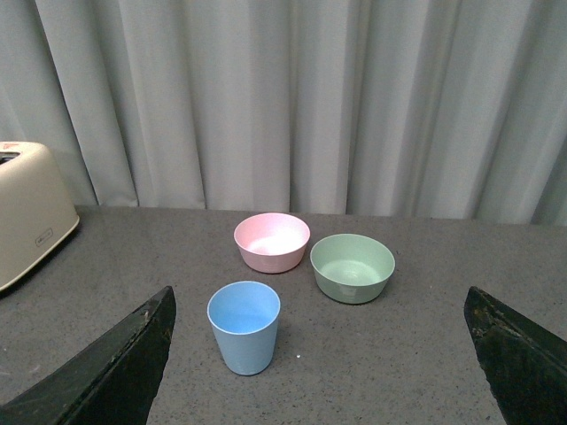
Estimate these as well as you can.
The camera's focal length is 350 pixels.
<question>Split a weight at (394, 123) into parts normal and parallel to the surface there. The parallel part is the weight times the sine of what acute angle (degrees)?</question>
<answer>89</answer>
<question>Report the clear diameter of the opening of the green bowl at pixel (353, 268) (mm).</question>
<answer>118</answer>
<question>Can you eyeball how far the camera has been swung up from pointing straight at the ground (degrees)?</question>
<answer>60</answer>
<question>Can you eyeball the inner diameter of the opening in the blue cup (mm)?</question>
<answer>71</answer>
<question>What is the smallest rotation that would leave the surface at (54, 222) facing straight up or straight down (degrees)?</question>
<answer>88</answer>
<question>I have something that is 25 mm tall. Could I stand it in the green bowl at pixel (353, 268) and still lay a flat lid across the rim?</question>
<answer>Yes.</answer>
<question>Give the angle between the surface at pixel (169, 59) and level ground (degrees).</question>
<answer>87</answer>
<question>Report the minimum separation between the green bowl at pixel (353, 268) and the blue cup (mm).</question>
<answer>96</answer>
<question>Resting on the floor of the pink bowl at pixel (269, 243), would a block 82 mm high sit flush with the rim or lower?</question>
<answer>No.</answer>
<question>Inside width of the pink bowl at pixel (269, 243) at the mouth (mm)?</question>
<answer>118</answer>
